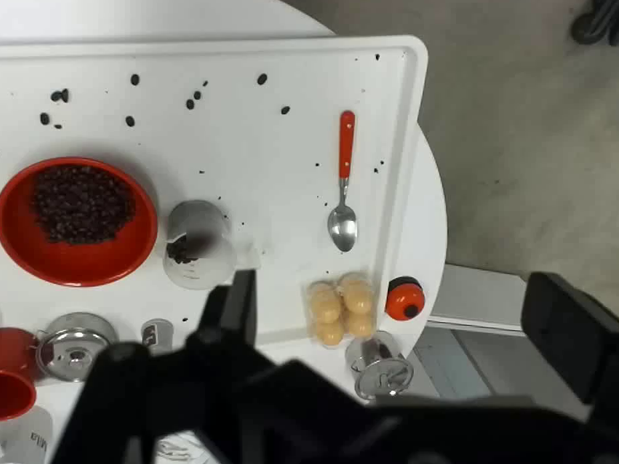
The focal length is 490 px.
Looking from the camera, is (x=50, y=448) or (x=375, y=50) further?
(x=50, y=448)

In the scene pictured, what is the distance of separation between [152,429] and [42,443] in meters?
0.79

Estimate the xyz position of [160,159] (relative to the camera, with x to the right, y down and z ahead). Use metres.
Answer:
(-0.171, -0.083, 0.557)

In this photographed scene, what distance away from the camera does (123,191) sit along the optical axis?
0.54 m

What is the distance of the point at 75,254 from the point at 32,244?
0.172 ft

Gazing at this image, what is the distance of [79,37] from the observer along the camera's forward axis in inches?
18.71

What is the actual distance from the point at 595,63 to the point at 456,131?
1.467 feet

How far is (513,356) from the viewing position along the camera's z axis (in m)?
1.59

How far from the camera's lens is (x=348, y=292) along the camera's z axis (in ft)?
2.30

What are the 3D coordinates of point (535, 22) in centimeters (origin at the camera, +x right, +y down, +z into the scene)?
(60.4, -56.1, 133.1)

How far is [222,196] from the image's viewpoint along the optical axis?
1.973ft

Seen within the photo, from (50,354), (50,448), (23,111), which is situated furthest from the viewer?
(50,448)

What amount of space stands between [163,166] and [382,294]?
1.222 feet

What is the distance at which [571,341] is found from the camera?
0.449ft

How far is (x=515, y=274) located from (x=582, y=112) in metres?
0.64

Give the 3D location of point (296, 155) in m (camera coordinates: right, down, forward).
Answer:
(-0.016, -0.094, 0.600)

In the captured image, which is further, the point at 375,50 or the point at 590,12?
the point at 590,12

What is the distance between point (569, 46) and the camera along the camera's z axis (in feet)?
4.60

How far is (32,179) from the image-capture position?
1.668 ft

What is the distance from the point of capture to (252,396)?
9.2 centimetres

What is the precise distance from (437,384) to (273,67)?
97.1 cm

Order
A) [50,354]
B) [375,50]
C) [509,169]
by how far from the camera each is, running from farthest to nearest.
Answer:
[509,169] > [50,354] > [375,50]

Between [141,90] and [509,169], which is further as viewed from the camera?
[509,169]
